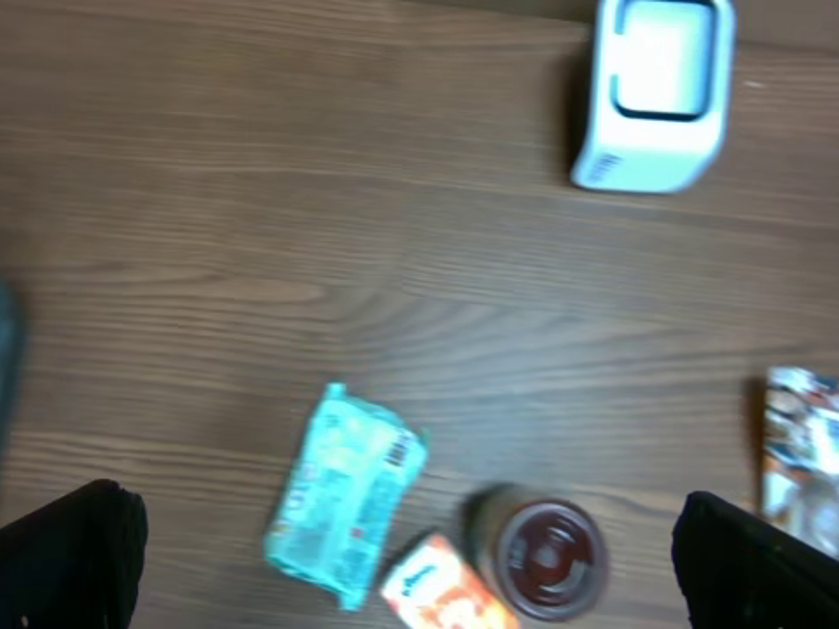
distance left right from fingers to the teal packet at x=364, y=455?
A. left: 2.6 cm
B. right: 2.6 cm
A
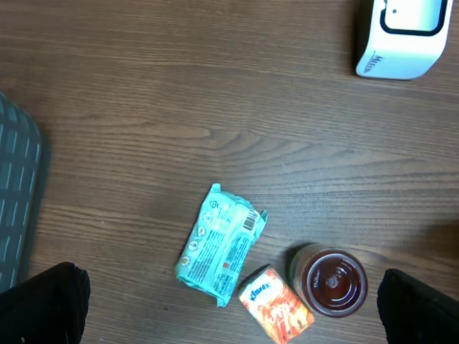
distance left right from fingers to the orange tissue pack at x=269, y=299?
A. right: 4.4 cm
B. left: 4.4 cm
A
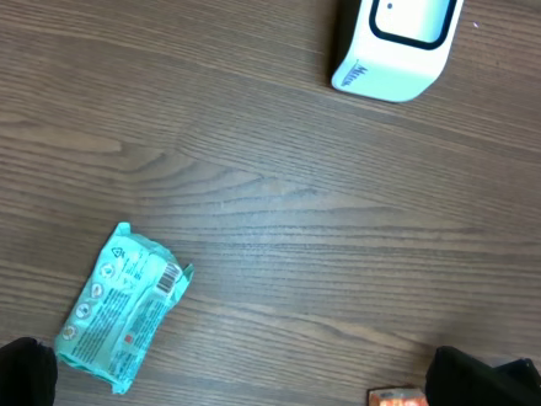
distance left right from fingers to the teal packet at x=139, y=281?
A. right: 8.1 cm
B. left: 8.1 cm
B
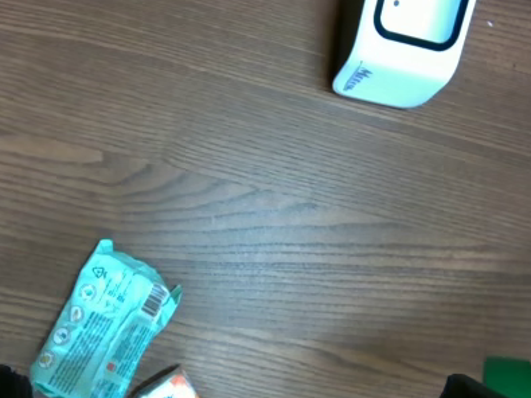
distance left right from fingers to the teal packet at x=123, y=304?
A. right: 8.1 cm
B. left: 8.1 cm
B
